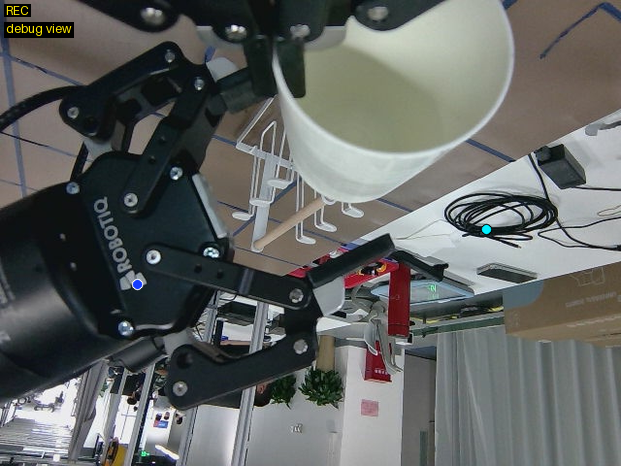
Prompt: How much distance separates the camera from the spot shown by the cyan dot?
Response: 42.7 inches

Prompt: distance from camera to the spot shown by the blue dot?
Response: 7.1 inches

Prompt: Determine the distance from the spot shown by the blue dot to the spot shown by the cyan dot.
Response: 40.7 inches

